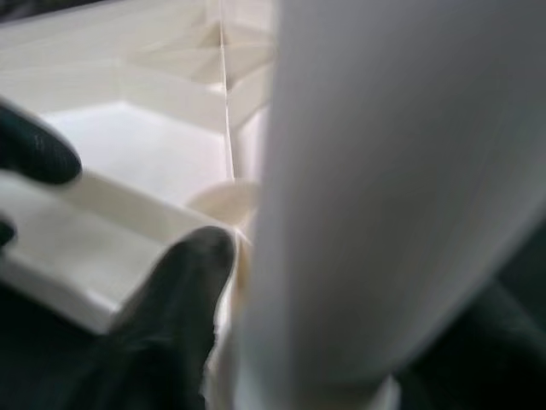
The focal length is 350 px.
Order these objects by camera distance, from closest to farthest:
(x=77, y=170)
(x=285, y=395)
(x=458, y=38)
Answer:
(x=458, y=38)
(x=285, y=395)
(x=77, y=170)

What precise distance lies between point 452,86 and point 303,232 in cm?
3.2

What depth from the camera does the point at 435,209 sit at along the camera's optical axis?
5.3cm

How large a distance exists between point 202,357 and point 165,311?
0.011 m

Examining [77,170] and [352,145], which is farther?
[77,170]

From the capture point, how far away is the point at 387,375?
66mm

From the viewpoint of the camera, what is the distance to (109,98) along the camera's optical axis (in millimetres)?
264

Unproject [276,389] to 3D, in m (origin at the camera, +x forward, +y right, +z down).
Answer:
(0.069, 0.001, 0.038)

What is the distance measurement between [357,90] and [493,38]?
1.7 cm

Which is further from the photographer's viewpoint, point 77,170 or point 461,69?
point 77,170

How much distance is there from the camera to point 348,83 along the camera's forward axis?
0.154ft

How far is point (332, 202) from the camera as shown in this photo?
56 mm

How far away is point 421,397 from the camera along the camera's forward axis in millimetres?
67

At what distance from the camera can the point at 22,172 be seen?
121mm

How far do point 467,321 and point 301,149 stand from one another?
45mm

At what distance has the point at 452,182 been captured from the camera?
51mm

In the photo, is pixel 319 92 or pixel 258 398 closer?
pixel 319 92

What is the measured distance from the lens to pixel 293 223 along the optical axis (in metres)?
0.061

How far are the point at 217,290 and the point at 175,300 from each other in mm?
13

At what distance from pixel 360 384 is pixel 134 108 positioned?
25.6 cm

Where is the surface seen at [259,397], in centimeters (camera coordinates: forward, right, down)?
(7.3, -0.2, 4.3)

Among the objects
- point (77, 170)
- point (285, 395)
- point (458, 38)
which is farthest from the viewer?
point (77, 170)

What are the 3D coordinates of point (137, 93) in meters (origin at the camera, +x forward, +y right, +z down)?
(0.271, -0.106, -0.085)
